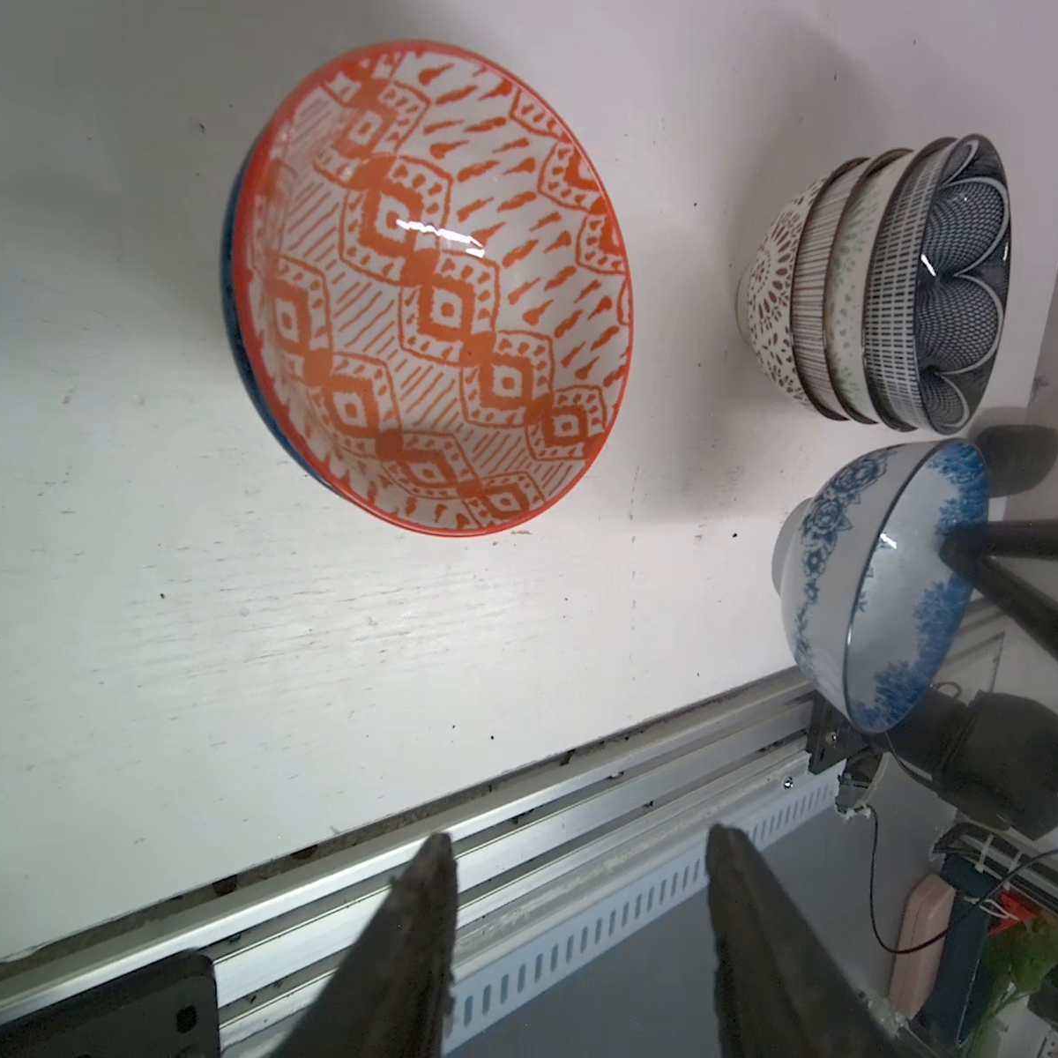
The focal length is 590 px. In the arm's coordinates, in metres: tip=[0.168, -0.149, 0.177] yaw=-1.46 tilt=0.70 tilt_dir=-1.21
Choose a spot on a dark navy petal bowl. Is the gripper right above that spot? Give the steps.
Dark navy petal bowl: at (937, 285)
Going straight down, the gripper lands at: (307, 556)
Offset right in the picture ~ 0.289 m
Offset up in the picture ~ 0.092 m
Picture right, in the arm's axes = (cos(yaw), sin(yaw)) = (cos(-1.46), sin(-1.46)) = (0.111, -0.994)
Picture up, in the arm's axes = (-sin(yaw), cos(yaw)) = (0.994, 0.111)
Move = offset right * picture right + offset up * picture up = 0.289 * (0.111, -0.994) + 0.092 * (0.994, 0.111) = (0.124, -0.277) m
Goal = tip + move = (0.168, -0.149) + (0.124, -0.277) = (0.292, -0.426) m
Distance to move = sqrt(0.124**2 + (-0.277)**2) = 0.303 m
Lined up (within 0.02 m)? 0.303 >= 0.02, so no
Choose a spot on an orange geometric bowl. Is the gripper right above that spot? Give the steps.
Orange geometric bowl: at (432, 294)
Going straight down, the gripper lands at: (307, 556)
Offset right in the picture ~ 0.047 m
Offset up in the picture ~ 0.085 m
Picture right, in the arm's axes = (cos(yaw), sin(yaw)) = (cos(-1.46), sin(-1.46)) = (0.111, -0.994)
Picture up, in the arm's axes = (-sin(yaw), cos(yaw)) = (0.994, 0.111)
Move = offset right * picture right + offset up * picture up = 0.047 * (0.111, -0.994) + 0.085 * (0.994, 0.111) = (0.090, -0.037) m
Goal = tip + move = (0.168, -0.149) + (0.090, -0.037) = (0.258, -0.186) m
Distance to move = sqrt(0.090**2 + (-0.037)**2) = 0.097 m
Lined up (within 0.02 m)? 0.097 >= 0.02, so no
